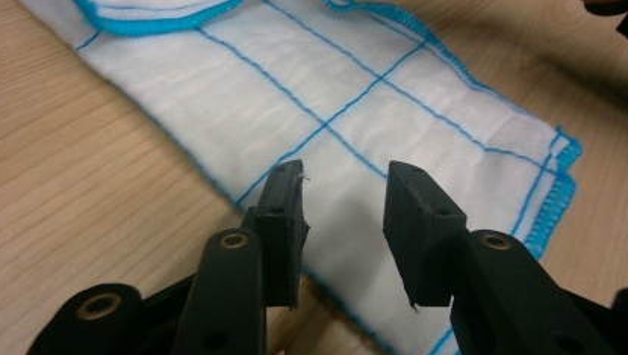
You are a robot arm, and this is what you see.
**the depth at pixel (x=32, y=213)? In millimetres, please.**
It's 104 millimetres away.

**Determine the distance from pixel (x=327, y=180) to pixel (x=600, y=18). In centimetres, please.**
Roughly 26.9 centimetres.

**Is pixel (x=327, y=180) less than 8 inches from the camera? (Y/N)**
Y

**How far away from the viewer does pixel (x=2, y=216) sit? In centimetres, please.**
Its depth is about 10.2 centimetres.

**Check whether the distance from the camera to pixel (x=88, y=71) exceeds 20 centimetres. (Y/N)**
N

